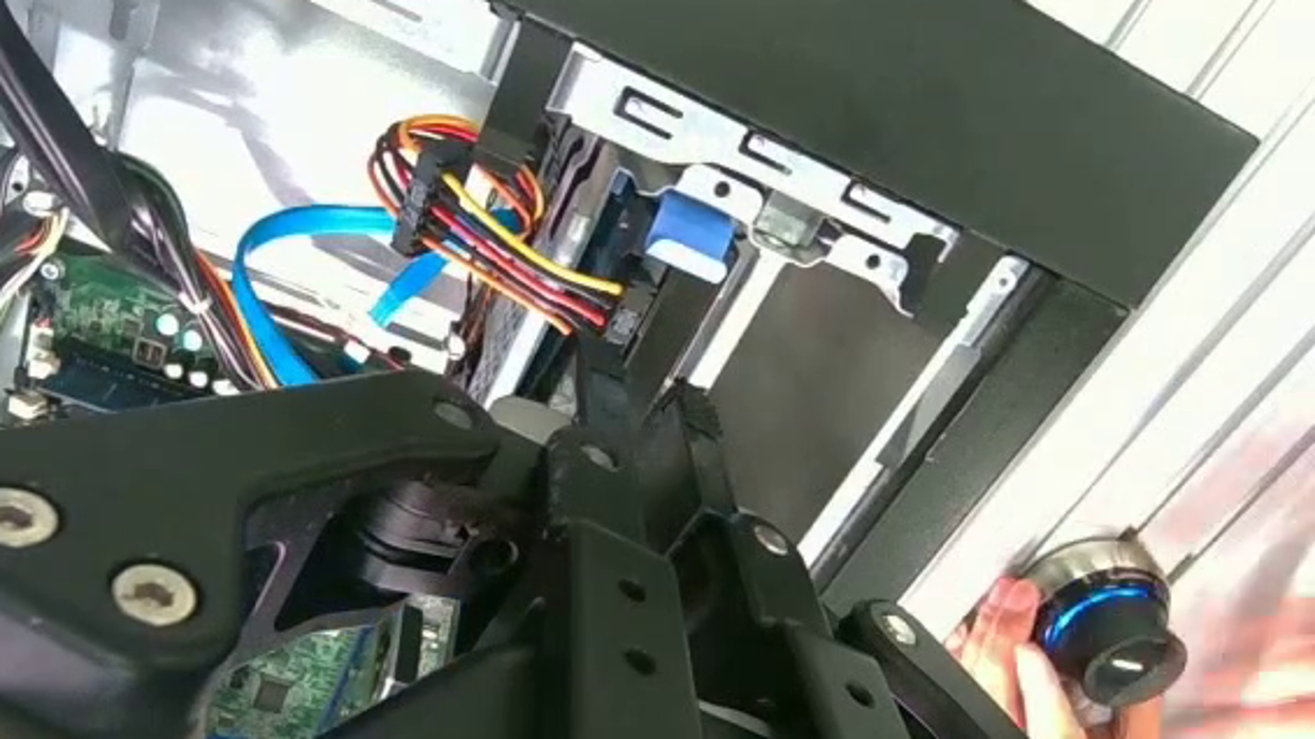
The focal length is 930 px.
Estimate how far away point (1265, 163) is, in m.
0.343
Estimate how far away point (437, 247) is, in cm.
19.3
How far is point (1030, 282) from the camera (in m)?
0.181
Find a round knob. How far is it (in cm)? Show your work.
Position in the image: (1102, 621)
Edge pixels: (1065, 543), (1144, 701)
Apparent size = √((1144 - 1065)² + (701 - 543)²) = 177 px
True size ≈ 7.8 cm
Distance from the camera = focal length × true size / apparent size = 930 × 7.8 / 177 = 41.0 cm
